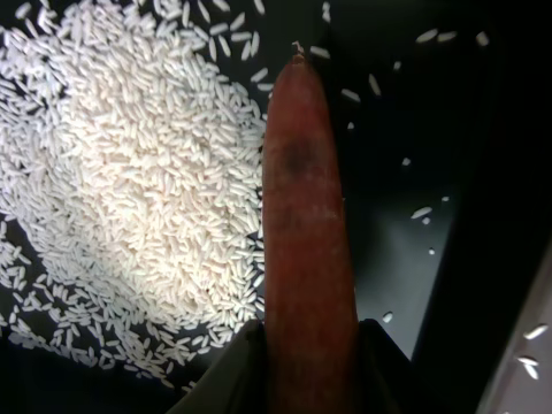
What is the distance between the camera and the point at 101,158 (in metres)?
0.142

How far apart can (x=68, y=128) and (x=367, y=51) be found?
0.360ft

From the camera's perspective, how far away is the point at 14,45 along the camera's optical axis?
0.461ft

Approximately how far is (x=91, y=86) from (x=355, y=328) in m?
0.120

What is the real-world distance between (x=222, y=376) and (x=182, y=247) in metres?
0.082

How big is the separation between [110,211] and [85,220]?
13mm

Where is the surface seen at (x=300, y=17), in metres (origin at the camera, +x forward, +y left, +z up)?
(0.113, -0.008, 0.057)

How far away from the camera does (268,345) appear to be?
0.080 metres

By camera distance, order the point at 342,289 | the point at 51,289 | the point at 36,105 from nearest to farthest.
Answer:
the point at 342,289
the point at 36,105
the point at 51,289

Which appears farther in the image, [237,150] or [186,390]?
[186,390]

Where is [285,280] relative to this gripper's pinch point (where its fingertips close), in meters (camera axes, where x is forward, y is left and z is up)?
(-0.015, 0.005, 0.018)

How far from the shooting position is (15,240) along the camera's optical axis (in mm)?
165

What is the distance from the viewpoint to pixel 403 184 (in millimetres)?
117

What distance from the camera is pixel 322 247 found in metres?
0.080

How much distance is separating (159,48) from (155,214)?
5.8 cm

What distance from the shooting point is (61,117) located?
0.467 feet

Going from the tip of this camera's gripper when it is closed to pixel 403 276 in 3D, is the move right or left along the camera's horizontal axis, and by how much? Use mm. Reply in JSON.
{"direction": "right", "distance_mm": 37}

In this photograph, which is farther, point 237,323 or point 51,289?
point 51,289

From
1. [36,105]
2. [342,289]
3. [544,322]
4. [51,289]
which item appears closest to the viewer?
[342,289]

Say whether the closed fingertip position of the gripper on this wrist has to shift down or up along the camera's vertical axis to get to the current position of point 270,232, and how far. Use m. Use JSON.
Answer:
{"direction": "up", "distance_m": 0.028}

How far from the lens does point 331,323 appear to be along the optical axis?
2.98 inches

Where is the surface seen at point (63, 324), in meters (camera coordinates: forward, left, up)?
(0.171, 0.093, -0.052)

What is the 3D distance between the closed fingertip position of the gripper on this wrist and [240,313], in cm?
5.5

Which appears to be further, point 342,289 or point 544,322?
point 544,322

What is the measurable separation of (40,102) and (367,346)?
0.466 feet

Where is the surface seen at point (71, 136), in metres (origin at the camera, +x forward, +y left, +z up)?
(0.143, 0.074, 0.026)

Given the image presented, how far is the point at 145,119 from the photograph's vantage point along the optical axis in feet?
0.435
